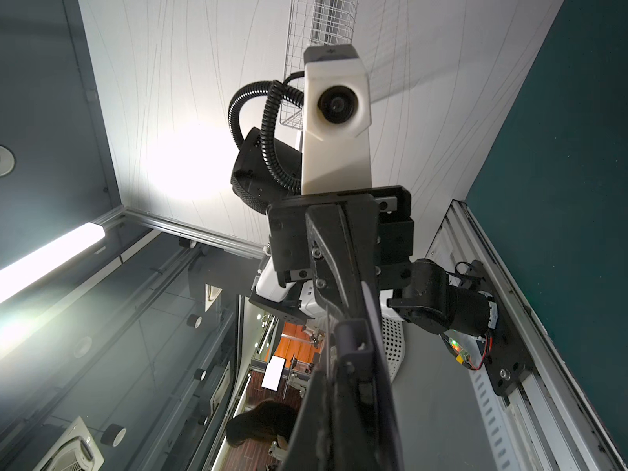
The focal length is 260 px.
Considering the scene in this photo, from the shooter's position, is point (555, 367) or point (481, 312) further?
point (481, 312)

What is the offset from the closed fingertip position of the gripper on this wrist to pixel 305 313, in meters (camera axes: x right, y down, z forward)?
(-0.015, 0.061, 0.307)

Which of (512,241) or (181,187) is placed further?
(181,187)

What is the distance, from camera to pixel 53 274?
65.2 cm

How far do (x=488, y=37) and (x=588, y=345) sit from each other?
0.48 m

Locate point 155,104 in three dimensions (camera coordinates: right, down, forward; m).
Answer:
(-0.403, -0.312, 0.688)

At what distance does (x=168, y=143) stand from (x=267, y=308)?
56.4 centimetres

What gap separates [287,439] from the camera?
6.6 centimetres

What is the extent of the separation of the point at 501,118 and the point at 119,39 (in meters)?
0.86

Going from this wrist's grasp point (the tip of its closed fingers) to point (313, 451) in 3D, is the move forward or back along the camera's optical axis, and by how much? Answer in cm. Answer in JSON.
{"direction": "back", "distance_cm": 3.9}

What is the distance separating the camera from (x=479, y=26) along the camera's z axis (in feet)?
1.47

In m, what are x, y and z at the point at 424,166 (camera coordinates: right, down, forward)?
(0.255, -0.147, 0.588)

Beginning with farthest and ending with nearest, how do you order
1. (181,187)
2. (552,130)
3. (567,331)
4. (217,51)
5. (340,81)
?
1. (181,187)
2. (217,51)
3. (552,130)
4. (567,331)
5. (340,81)

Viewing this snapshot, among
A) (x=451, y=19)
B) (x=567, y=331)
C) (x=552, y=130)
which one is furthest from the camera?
(x=451, y=19)

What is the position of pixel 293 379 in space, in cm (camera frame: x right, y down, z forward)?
(-16.7, 116.7, 233.8)

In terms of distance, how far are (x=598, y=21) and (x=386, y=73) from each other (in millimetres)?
303

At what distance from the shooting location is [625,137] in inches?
9.83

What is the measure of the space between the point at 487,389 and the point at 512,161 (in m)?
0.33

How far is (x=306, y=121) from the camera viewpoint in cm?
15.0

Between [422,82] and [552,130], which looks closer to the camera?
[552,130]

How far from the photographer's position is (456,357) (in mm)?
418

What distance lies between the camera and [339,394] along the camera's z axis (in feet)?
0.24

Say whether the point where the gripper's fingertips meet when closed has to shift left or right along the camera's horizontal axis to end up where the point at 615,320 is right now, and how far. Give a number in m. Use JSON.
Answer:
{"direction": "right", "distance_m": 0.265}

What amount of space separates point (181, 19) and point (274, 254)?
2.119 feet

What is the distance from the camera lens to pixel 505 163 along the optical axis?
0.44 meters

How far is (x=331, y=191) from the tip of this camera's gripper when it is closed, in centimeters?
10.4

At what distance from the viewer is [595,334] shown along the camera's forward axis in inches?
9.42
